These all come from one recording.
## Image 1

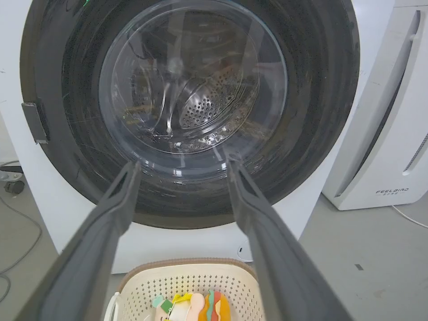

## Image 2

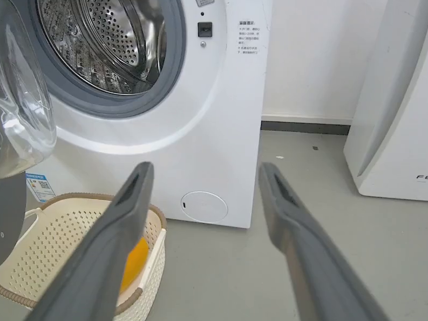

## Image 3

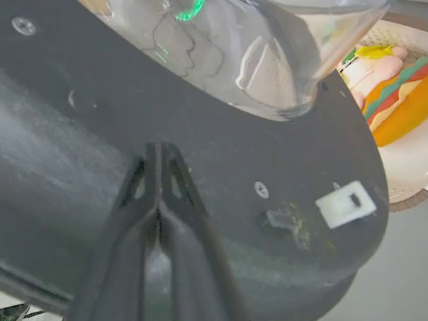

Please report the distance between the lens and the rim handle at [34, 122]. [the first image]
I'd estimate 27.3 centimeters.
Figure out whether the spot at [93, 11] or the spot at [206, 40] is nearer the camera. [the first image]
The spot at [93, 11] is nearer.
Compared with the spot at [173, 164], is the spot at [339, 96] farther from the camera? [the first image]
Nope.
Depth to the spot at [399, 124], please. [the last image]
53.8 centimeters.
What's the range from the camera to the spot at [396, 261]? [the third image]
Its depth is about 59.9 centimeters.
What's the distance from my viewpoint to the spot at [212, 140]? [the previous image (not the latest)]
Somewhere near 50.9 centimeters.
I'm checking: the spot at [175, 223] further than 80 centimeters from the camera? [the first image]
Nope.
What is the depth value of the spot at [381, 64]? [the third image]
Roughly 53.5 centimeters from the viewpoint.
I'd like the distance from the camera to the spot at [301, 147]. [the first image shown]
39.5 centimeters or so.
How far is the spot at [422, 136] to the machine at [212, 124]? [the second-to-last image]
About 48.9 centimeters apart.
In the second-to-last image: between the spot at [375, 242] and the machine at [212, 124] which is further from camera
The spot at [375, 242] is the farther one.
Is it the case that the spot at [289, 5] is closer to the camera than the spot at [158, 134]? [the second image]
Nope.
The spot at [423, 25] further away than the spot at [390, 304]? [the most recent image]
Nope.
